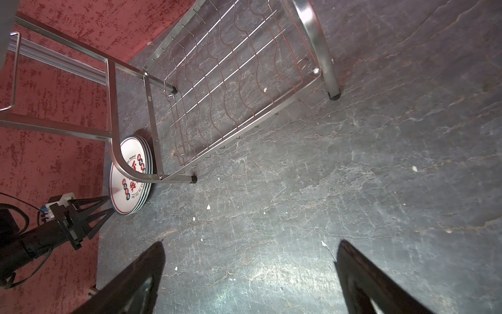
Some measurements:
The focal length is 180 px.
Relative to the jaws and in their own frame, the dish rack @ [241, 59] is 1.6 cm left, 8.8 cm up and 33.5 cm forward.
